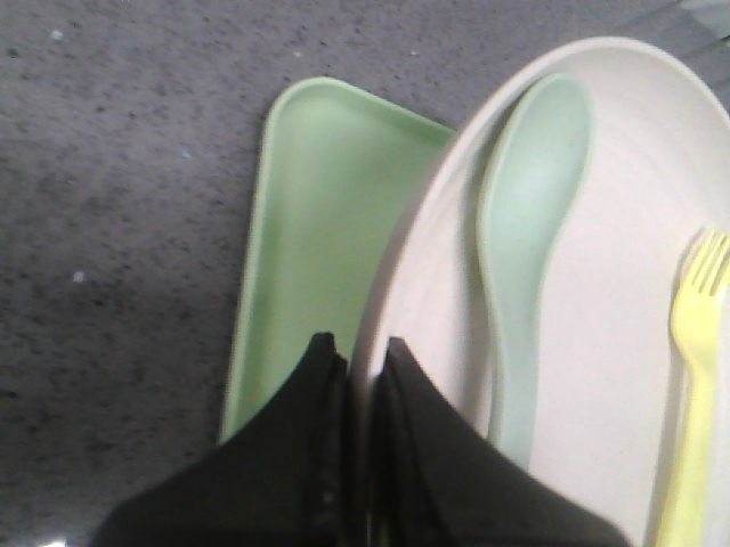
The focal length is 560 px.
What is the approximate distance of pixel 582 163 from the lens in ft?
0.586

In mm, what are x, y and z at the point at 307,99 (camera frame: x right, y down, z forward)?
(-26, -65, 245)

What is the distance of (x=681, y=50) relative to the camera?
1.739ft

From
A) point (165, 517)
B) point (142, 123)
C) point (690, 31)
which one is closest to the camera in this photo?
point (165, 517)

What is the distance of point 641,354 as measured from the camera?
21.1 cm

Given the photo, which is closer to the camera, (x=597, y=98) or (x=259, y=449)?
(x=259, y=449)

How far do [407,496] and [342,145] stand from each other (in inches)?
7.93

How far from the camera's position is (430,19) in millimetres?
319

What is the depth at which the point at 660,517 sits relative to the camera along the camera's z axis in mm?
210

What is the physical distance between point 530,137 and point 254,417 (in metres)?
0.116

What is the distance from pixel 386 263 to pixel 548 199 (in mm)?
79

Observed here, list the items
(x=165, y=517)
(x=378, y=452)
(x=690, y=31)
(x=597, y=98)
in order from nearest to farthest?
1. (x=165, y=517)
2. (x=378, y=452)
3. (x=597, y=98)
4. (x=690, y=31)

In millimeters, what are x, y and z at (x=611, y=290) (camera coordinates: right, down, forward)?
(88, 15, 202)

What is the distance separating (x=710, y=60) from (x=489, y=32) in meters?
0.350

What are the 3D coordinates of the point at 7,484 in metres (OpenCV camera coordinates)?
(-0.103, 0.068, 0.162)

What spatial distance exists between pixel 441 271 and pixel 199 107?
0.416 ft

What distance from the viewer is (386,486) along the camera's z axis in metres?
0.096

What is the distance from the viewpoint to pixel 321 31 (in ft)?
0.879

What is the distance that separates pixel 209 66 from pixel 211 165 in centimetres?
4.2

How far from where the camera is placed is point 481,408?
16.3 centimetres

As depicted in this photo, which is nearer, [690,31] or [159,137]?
[159,137]

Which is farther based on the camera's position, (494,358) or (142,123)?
(142,123)

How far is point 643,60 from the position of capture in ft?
0.571
